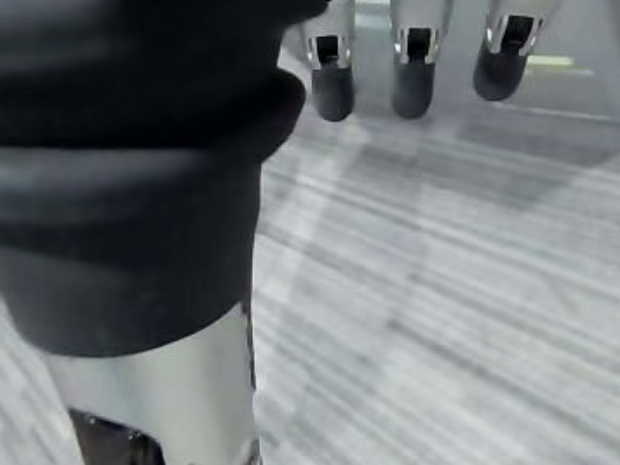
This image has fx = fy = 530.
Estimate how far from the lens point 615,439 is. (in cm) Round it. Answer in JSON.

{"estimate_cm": 48}

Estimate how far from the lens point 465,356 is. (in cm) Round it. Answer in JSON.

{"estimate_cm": 60}

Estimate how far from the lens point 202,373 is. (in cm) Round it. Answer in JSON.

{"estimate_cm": 7}

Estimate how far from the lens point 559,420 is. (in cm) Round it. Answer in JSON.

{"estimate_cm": 52}

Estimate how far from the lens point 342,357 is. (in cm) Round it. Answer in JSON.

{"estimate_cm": 71}

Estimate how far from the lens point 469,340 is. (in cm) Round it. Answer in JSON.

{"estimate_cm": 61}

